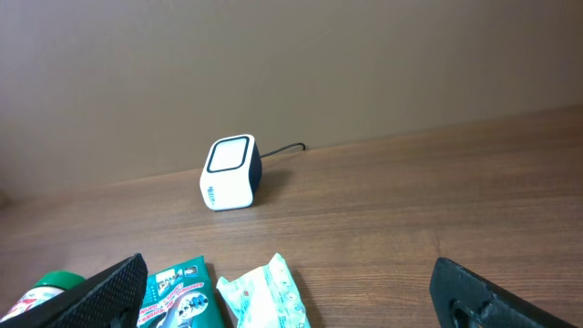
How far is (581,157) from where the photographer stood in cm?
39.6

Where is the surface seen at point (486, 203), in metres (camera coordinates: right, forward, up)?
(0.246, 0.365, -0.051)

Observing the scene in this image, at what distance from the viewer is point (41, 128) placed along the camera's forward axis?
0.72 m

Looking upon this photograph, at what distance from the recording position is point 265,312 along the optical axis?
262 millimetres

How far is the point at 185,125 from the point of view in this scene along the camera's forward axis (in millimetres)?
657

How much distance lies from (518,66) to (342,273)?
47.8cm

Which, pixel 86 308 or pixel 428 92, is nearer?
pixel 86 308

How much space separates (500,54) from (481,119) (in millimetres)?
118

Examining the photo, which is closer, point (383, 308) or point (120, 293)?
point (120, 293)

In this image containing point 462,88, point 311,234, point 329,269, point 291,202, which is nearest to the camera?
point 329,269

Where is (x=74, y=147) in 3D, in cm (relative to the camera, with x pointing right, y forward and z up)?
(-53.9, 73.5, 3.9)

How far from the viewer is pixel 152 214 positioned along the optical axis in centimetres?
56.1

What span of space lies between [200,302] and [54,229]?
1.667 ft

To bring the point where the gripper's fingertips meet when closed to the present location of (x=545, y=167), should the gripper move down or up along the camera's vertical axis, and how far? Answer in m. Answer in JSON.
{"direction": "up", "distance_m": 0.029}

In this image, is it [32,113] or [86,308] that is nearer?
[86,308]

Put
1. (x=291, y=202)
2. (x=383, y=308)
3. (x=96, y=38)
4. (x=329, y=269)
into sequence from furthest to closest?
1. (x=96, y=38)
2. (x=291, y=202)
3. (x=329, y=269)
4. (x=383, y=308)

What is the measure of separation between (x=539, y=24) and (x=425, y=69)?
176mm

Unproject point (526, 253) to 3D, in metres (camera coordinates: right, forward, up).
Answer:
(0.236, 0.290, -0.090)

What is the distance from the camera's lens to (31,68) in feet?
2.12

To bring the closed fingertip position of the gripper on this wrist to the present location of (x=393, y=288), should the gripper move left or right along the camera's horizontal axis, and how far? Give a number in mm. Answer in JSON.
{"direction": "right", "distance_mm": 105}

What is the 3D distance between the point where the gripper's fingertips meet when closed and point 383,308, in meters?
0.23

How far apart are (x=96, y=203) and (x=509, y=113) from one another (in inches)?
35.03

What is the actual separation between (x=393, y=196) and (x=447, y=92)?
25.6 cm

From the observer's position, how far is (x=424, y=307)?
0.878 feet

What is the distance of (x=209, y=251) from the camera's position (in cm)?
41.7

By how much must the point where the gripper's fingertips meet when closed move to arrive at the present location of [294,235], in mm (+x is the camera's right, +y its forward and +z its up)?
(8, 308, -64)

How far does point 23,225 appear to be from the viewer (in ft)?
2.23
